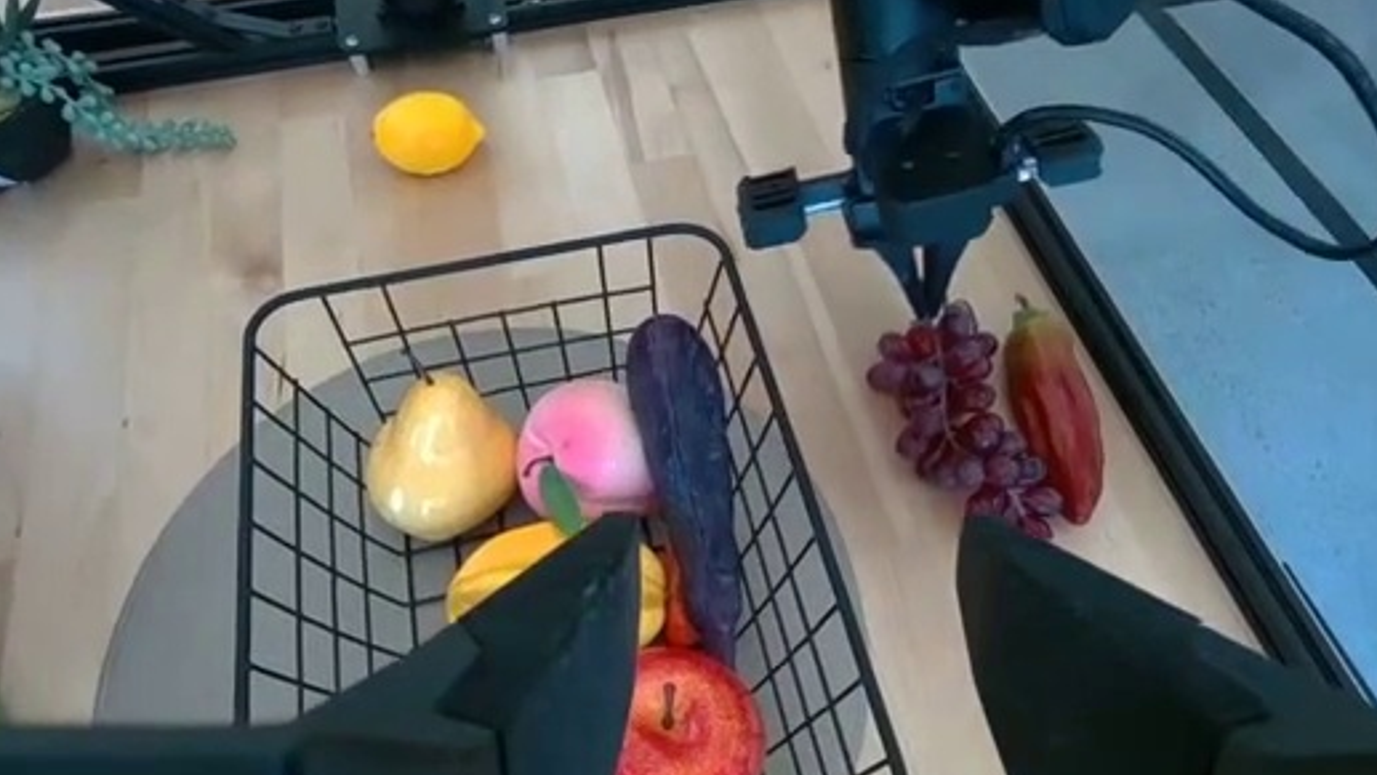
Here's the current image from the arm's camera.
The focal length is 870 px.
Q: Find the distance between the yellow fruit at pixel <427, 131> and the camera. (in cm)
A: 58.7 centimetres or so.
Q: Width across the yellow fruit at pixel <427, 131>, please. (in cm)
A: Best guess: 6.1 centimetres.
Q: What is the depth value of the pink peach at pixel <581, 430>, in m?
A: I'd estimate 0.419 metres.
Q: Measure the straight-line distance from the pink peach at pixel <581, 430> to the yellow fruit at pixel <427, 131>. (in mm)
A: Around 292 millimetres.
